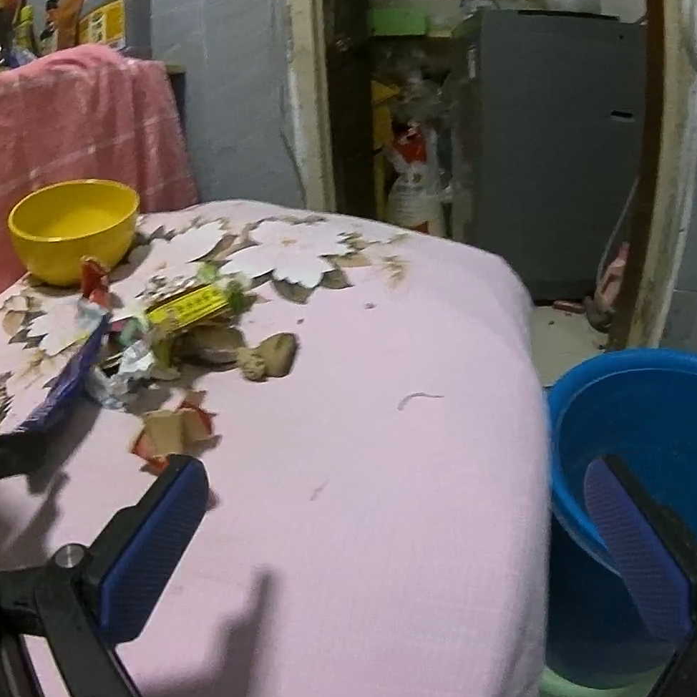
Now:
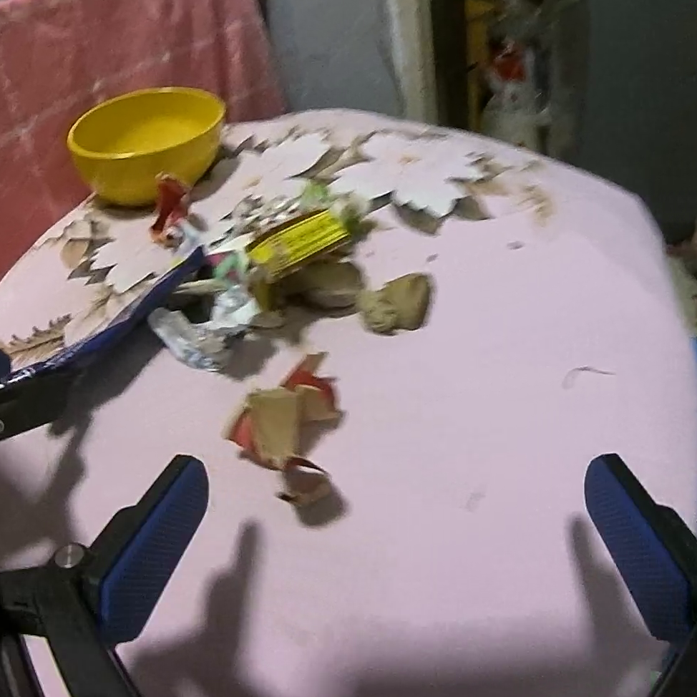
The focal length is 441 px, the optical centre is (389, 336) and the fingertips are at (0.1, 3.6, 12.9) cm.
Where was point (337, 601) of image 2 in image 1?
[207, 565]
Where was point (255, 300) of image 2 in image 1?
[152, 353]
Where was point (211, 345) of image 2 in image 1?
[119, 388]
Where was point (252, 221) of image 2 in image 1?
[157, 297]
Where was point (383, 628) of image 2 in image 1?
[241, 583]
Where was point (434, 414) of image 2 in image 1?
[290, 435]
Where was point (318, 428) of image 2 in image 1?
[199, 447]
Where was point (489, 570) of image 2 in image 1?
[325, 541]
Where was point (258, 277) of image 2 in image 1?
[156, 337]
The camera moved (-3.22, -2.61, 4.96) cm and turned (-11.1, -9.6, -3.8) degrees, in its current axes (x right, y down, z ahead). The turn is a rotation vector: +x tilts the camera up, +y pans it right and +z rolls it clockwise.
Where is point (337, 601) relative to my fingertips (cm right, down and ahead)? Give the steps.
In image 1: (207, 565)
Lens distortion: large, but it has little effect on this depth
Without the rotation = (207, 565) rotated by (11.1, 9.6, 3.8) degrees = (288, 448)
Shift in y = 448 - 601 = -153 px
Pixels from centre = 448 - 336 = 112 px
Depth = (focal length * move down - pixels from centre * move ahead) / shift = (441 * (-2.61) - 112 * 4.96) / (-153) = (-1151.01 - 555.52) / (-153) = -1706.53 / (-153) = 11.2 cm
Right of the camera: about -1.5 cm
Down from the camera: about 7.8 cm
Offset = (right, down, depth) - fingertips = (-1.5, 7.8, 11.2) - (0.1, 3.6, 12.9) = (-1.6, 4.2, -1.7) cm
If I closed now, would that point be between the fingertips? no
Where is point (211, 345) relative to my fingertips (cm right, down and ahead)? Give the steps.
In image 1: (119, 388)
Lens distortion: too large to triangulate
Estimated depth: about 18.1 cm
Right of the camera: about -7.8 cm
Down from the camera: about 0.4 cm
Offset = (right, down, depth) - fingertips = (-7.8, 0.4, 18.1) - (0.1, 3.6, 12.9) = (-7.9, -3.2, 5.2) cm
If I closed now, would that point be between the fingertips? no
